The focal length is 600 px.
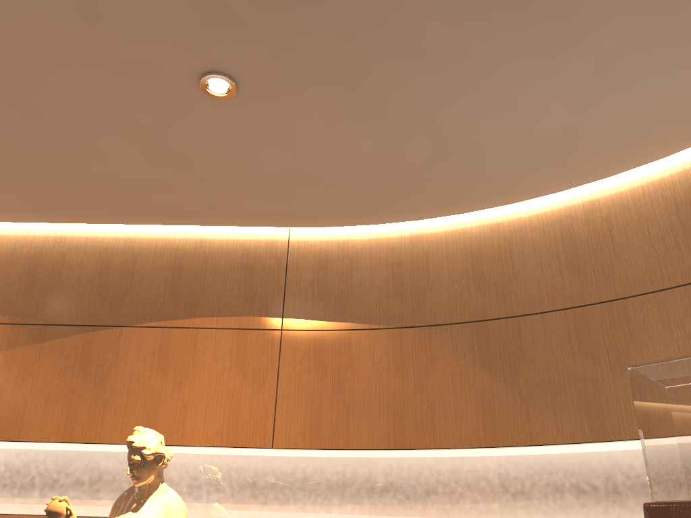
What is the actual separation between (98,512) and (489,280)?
269 centimetres

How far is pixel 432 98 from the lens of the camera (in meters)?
2.92

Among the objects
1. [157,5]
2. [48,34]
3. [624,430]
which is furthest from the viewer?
[624,430]

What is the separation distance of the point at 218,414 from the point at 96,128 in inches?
71.0

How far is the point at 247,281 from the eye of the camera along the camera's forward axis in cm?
406

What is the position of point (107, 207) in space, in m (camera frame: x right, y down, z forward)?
(-1.57, -0.34, 3.96)

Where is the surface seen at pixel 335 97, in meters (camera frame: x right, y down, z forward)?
(-0.05, -0.79, 2.94)

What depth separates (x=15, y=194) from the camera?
12.6 ft

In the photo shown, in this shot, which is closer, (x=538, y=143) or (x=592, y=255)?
(x=538, y=143)

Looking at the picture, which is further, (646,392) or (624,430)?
(624,430)

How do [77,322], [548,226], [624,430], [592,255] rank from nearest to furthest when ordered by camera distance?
[624,430] → [592,255] → [548,226] → [77,322]

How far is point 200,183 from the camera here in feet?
12.0

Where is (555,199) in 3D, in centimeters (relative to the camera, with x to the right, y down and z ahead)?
(131, -37, 374)

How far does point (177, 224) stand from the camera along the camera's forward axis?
4146 mm

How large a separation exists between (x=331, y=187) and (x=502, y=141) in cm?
105

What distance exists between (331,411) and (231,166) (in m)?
1.59

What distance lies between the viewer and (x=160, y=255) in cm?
416

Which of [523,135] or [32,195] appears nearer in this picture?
[523,135]

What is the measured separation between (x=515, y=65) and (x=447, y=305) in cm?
158

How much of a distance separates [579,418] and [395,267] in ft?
4.78

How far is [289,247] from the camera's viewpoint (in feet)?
13.7

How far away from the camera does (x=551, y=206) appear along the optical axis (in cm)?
374

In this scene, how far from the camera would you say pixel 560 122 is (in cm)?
306
